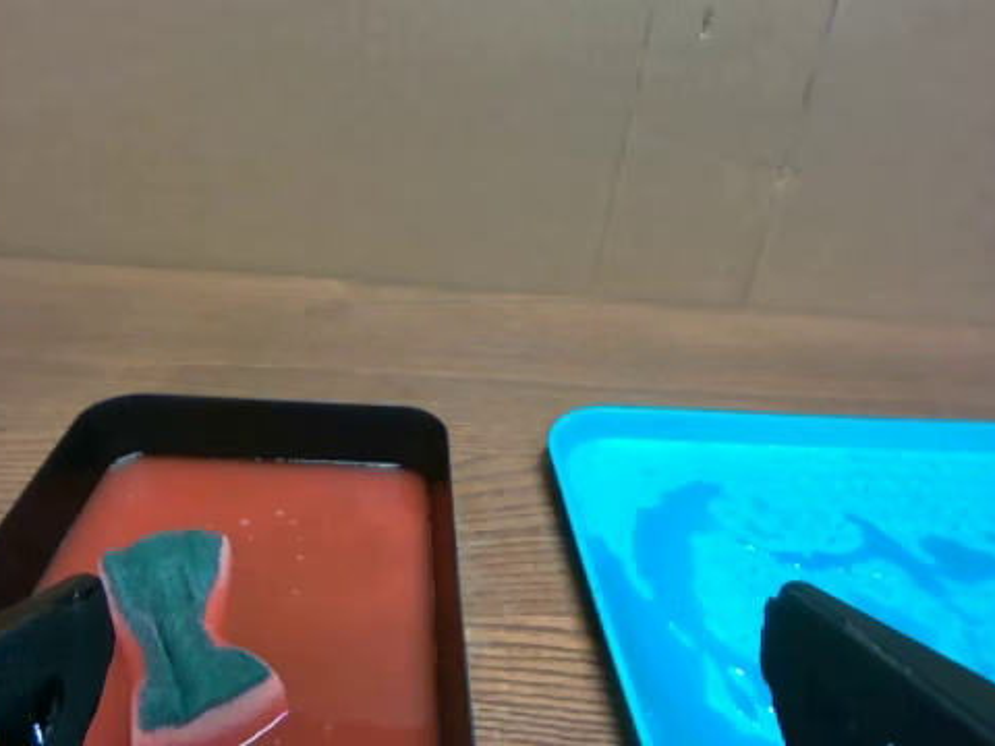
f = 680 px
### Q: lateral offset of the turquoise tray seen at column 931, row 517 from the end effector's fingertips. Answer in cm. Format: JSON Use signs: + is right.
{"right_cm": 28.3}

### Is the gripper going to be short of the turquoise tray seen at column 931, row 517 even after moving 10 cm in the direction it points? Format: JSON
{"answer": true}

